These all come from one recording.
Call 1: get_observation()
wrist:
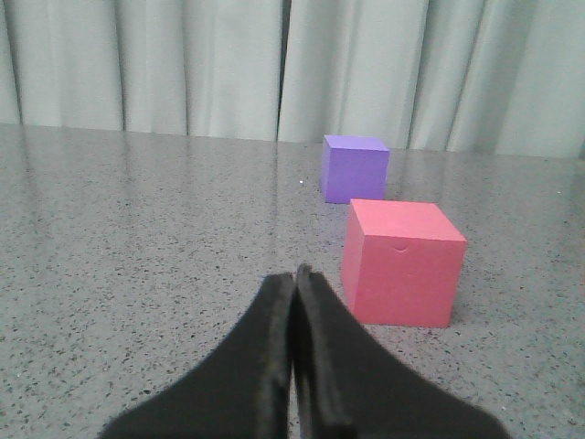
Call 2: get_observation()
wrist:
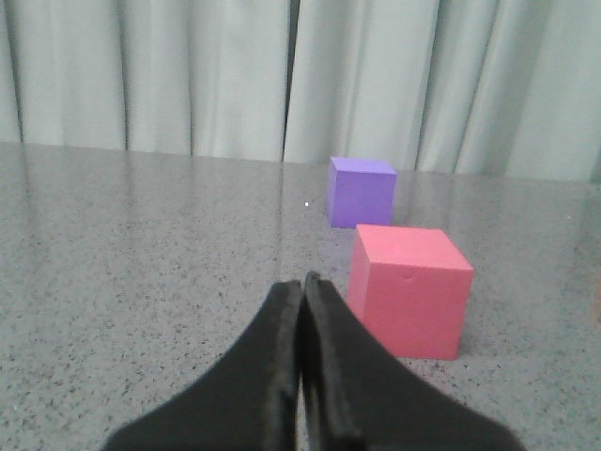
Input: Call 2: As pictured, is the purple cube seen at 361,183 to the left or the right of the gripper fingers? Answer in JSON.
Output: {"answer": "right"}
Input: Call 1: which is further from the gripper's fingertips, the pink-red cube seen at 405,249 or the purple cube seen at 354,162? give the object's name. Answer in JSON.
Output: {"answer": "purple cube"}
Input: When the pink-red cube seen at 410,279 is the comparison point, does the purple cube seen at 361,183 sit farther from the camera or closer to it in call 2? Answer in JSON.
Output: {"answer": "farther"}
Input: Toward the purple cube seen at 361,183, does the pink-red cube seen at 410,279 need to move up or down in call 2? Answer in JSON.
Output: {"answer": "up"}
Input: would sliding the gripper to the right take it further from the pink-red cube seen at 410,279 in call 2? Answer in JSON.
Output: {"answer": false}
